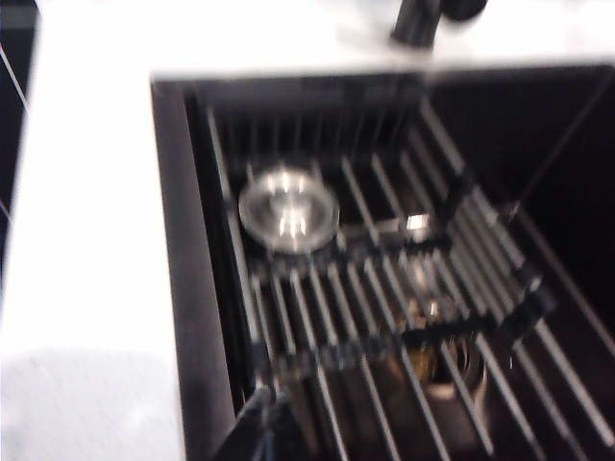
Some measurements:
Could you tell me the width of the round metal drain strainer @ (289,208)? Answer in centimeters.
9 cm
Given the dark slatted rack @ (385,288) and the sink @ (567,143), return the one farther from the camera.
the sink
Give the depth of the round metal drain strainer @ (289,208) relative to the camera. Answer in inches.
14 in
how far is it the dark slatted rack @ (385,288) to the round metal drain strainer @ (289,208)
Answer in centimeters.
10 cm
